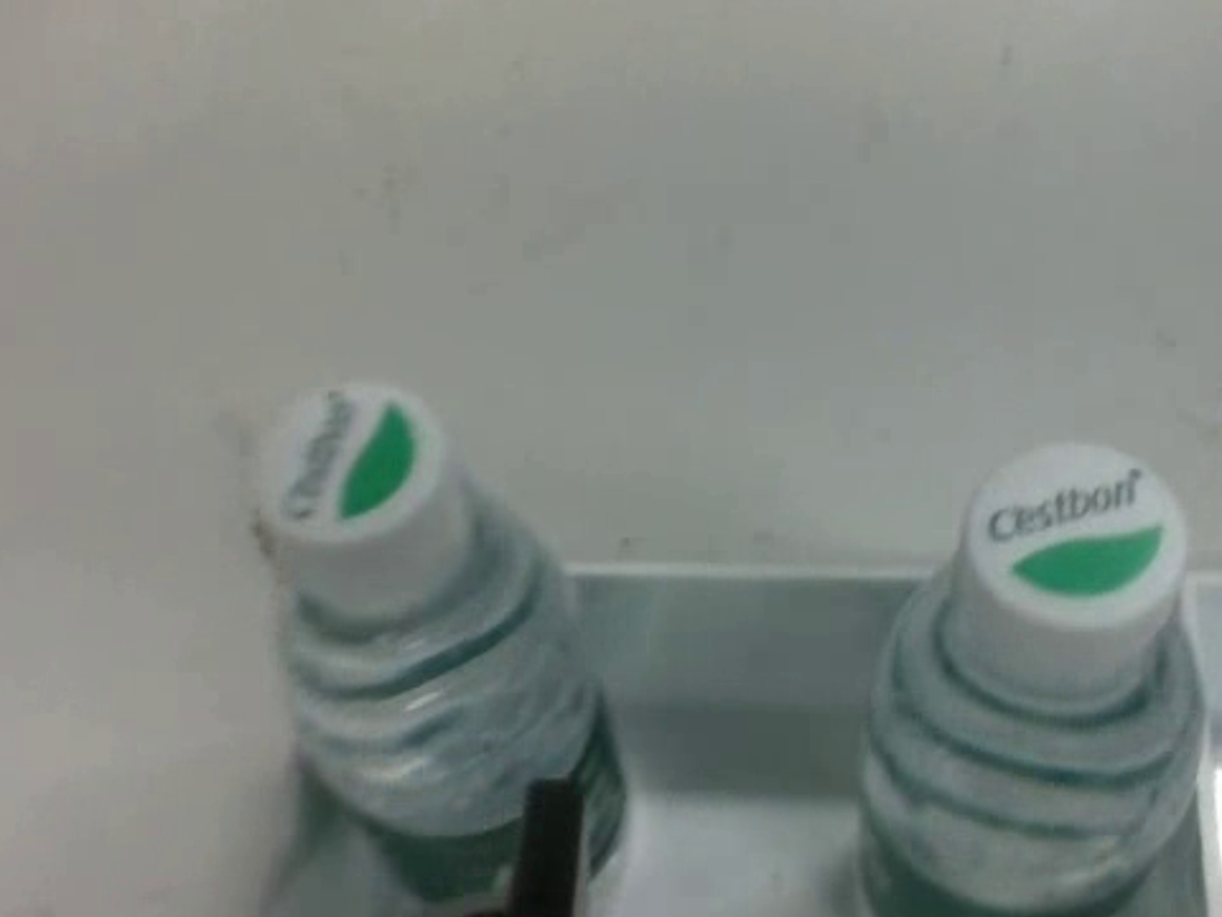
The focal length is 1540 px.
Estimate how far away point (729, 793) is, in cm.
40.7
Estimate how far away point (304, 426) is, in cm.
23.1
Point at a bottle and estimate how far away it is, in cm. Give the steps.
Pixel: (1037, 714)
Opposite edges: (873, 692), (1200, 743)
Apparent size = √((1200 - 873)² + (743 - 692)²) = 331 px
Real size ≈ 5.6 cm
Distance from the camera = focal length × real size / apparent size = 1540 × 5.6 / 331 = 26.1 cm
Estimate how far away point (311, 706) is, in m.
0.265
